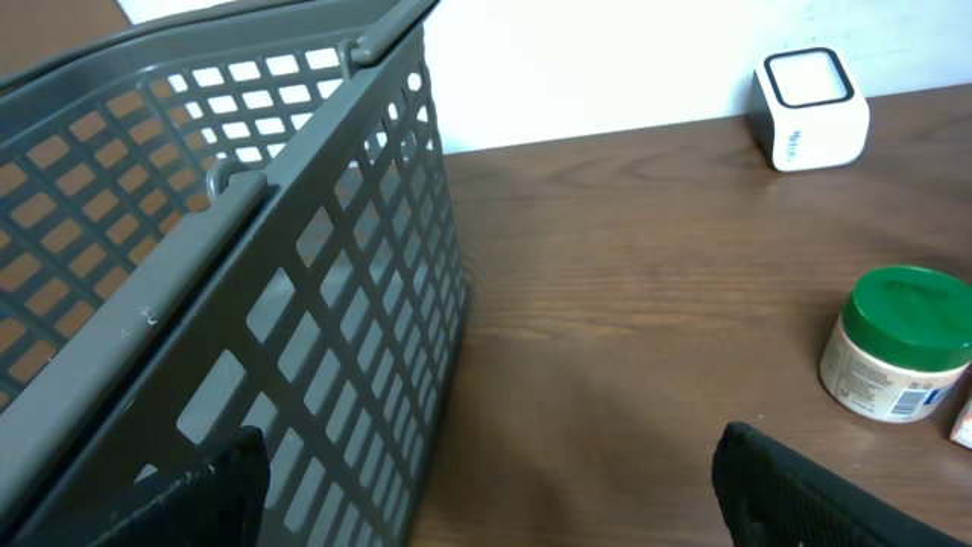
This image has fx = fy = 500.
Lining my fingers up with the jar takes a sideways move of 239 mm to the right.
The horizontal offset in the image from the tool tip to the basket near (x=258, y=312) is 73 mm to the left.
